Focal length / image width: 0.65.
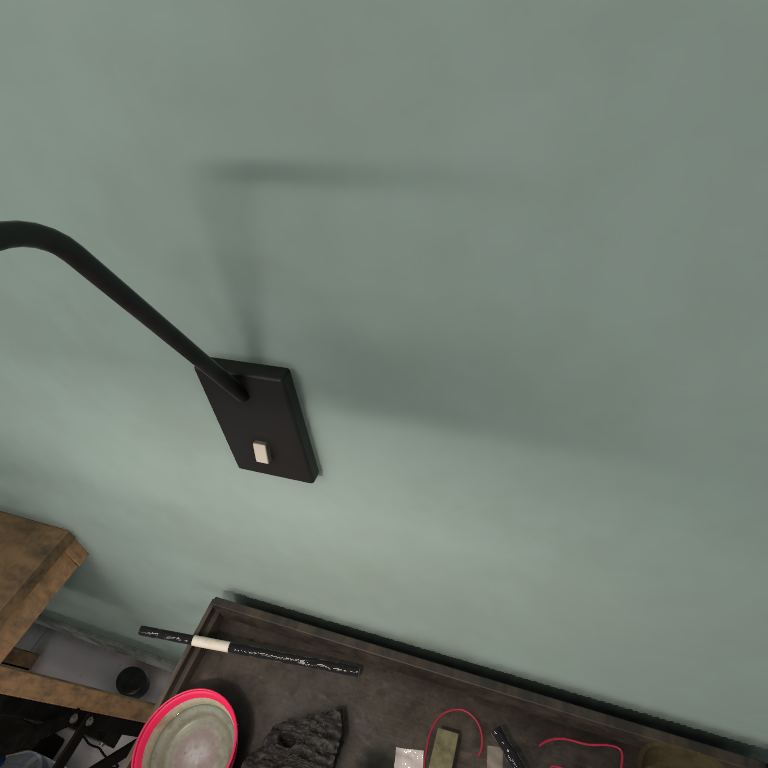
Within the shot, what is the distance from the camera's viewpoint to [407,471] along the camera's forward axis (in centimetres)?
54.1

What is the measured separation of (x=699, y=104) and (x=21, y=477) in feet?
3.53

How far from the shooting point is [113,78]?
0.35 meters

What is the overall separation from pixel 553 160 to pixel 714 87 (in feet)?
0.26

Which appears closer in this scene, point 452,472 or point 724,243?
point 724,243

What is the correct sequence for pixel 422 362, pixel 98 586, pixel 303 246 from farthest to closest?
pixel 98 586 → pixel 422 362 → pixel 303 246

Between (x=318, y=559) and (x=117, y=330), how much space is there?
0.42m

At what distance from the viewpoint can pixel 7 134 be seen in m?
0.41

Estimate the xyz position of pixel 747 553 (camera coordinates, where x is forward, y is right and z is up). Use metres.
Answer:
(0.464, 0.330, -0.154)

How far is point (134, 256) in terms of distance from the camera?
1.492 feet

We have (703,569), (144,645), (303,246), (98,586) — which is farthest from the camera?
(144,645)

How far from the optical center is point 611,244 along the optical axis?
319 mm

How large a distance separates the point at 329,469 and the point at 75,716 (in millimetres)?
994

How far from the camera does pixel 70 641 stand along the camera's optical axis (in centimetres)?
169.9

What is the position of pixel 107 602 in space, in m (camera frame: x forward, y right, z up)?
(1.309, -0.709, -0.560)

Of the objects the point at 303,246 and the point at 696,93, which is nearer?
the point at 696,93

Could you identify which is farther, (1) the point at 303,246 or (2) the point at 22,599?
(2) the point at 22,599

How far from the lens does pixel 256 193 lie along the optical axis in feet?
1.23

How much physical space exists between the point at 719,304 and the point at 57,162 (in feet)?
1.64

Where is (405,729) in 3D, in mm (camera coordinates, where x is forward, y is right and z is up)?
(780, 33, -528)

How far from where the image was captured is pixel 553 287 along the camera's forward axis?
350 mm

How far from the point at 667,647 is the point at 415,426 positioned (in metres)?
0.43

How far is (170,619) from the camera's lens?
4.034 feet
